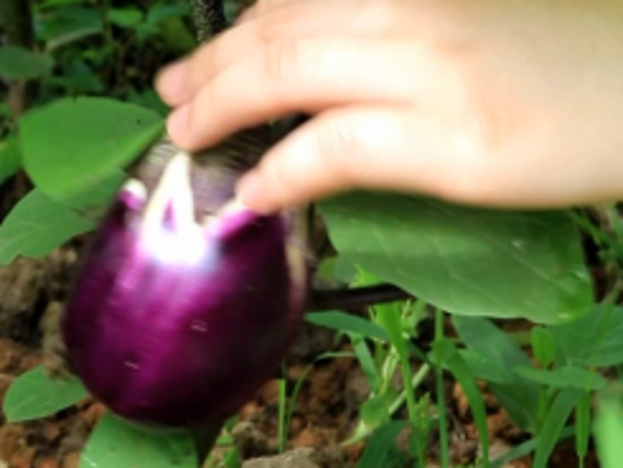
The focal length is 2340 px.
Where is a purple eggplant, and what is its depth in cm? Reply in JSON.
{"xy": [186, 293], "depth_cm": 76.9}
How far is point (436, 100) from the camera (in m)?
0.724
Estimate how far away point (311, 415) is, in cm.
108.8
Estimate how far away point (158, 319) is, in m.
0.767
